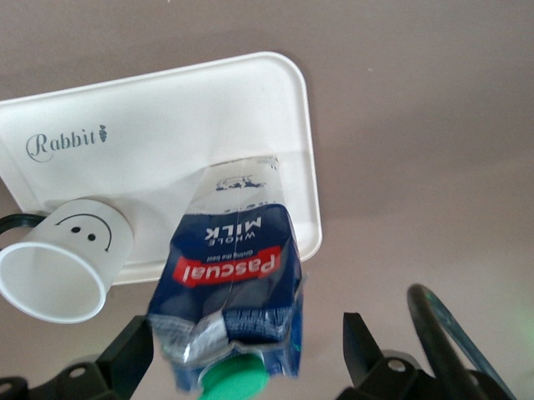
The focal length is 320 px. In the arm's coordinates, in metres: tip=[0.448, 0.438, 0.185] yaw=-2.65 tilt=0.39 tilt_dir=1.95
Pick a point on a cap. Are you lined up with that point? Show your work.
Cap: at (239, 377)
Going straight down, the gripper lands at: (264, 173)
Gap right in the image ≈ 0.001 m
Gap up in the image ≈ 0.017 m (measured parallel to the ground, though from here the point appears below the landing spot)
Image right, in the arm's axes = (cos(yaw), sin(yaw)) = (cos(-2.65), sin(-2.65)) = (-0.882, -0.472)
Image up, in the arm's axes = (-sin(yaw), cos(yaw)) = (0.472, -0.882)
Move = gap right × image right + gap up × image up = 0.001 × (-0.882, -0.472) + 0.017 × (0.472, -0.882) = (0.007, -0.015) m
Target = tip + move = (0.448, 0.438) + (0.007, -0.015) = (0.455, 0.423) m
Length of the move = √(0.007² + (-0.015)²) = 0.017 m
Lined up (within 0.02 m)? 0.017 < 0.02, so yes
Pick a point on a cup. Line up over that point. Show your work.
Cup: at (58, 274)
Going straight down, the gripper lands at: (264, 173)
Gap right in the image ≈ -0.191 m
Gap up in the image ≈ -0.073 m
Image right, in the arm's axes = (cos(yaw), sin(yaw)) = (cos(-2.65), sin(-2.65)) = (-0.882, -0.472)
Image up, in the arm's axes = (-sin(yaw), cos(yaw)) = (0.472, -0.882)
Move = gap right × image right + gap up × image up = -0.191 × (-0.882, -0.472) + (-0.073) × (0.472, -0.882) = (0.134, 0.155) m
Target = tip + move = (0.448, 0.438) + (0.134, 0.155) = (0.582, 0.593) m
Length of the move = √(0.134² + 0.155²) = 0.205 m
Already lined up (within 0.02 m)? 0.205 ≥ 0.02, so no
